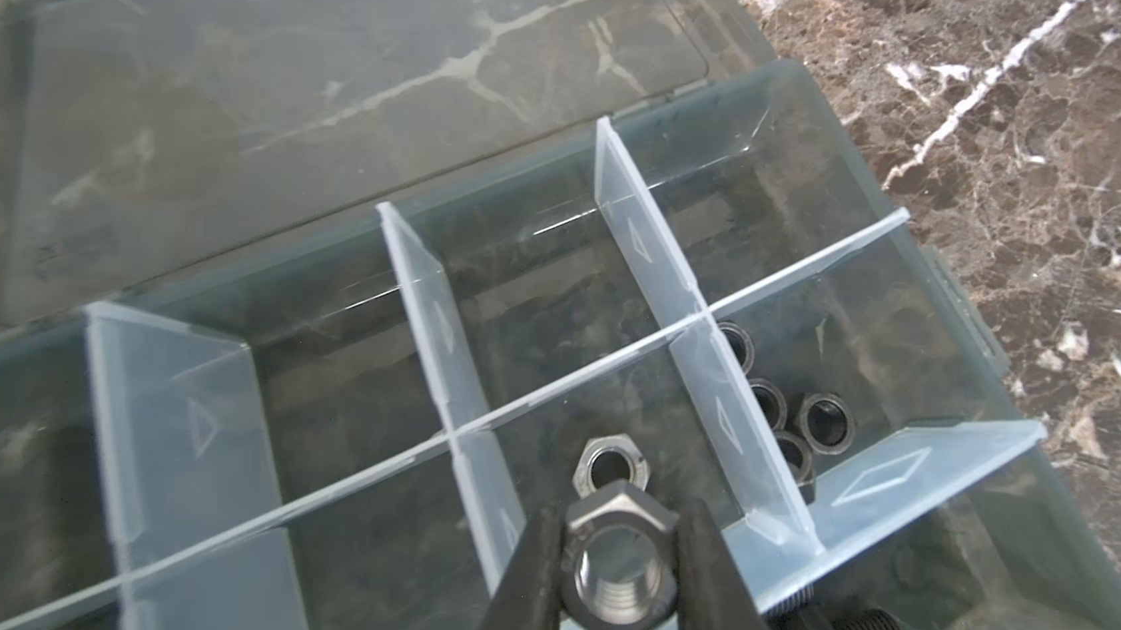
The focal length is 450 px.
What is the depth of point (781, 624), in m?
0.141
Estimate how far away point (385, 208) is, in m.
0.126
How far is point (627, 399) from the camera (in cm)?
17.0
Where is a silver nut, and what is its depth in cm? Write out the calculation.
Position in the image: (611, 453)
Edges: (576, 469), (646, 460)
Apparent size = √((646 - 576)² + (469 - 460)²) = 71 px
Real size ≈ 2.3 cm
Depth = focal length · real size / apparent size = 450 · 2.3 / 71 = 14.6 cm
